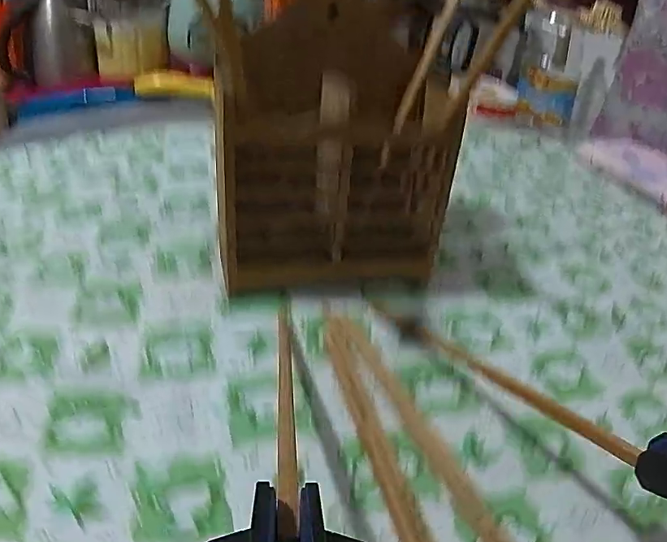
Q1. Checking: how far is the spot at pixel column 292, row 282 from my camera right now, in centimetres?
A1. Somewhere near 31.5 centimetres.

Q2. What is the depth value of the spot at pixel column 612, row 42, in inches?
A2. It's 30.5 inches away.

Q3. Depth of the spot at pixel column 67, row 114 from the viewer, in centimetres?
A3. Approximately 73.2 centimetres.

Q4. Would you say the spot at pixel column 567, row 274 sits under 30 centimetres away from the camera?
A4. no

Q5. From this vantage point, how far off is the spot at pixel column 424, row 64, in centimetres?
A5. Looks like 31.7 centimetres.

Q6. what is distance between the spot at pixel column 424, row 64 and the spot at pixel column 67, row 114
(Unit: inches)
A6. Straight line: 26.0 inches.

